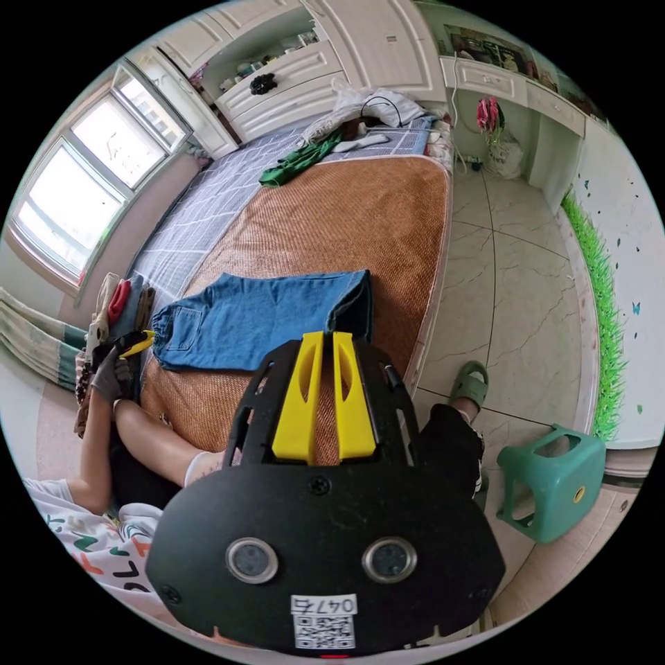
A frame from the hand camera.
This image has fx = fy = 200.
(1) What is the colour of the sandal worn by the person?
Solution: Green
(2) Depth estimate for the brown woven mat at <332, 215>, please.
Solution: Roughly 48.7 centimeters.
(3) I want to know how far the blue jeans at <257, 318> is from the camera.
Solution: Roughly 41.9 centimeters.
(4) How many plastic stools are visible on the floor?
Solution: One
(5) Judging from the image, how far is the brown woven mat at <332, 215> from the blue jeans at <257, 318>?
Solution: Roughly 35.3 centimeters.
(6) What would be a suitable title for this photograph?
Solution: Folding Jeans on a Bed
